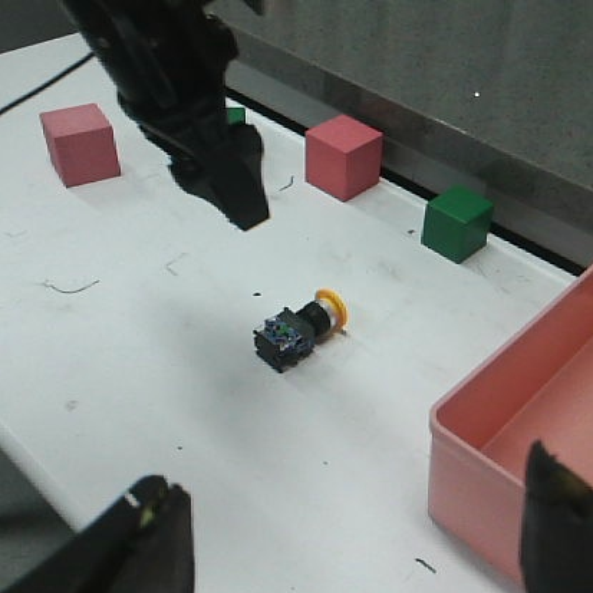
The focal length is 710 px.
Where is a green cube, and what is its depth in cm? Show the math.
Pixel: (455, 223)
Endpoints: (441, 254), (472, 193)
Size in pixels = sqrt((472 - 441)^2 + (254 - 193)^2) = 68 px
Actual size: about 6.6 cm
Distance = focal length * actual size / size in pixels = 710 * 6.6 / 68 = 68.9 cm
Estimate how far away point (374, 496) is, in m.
0.50
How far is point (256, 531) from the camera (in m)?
0.47
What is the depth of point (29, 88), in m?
0.91
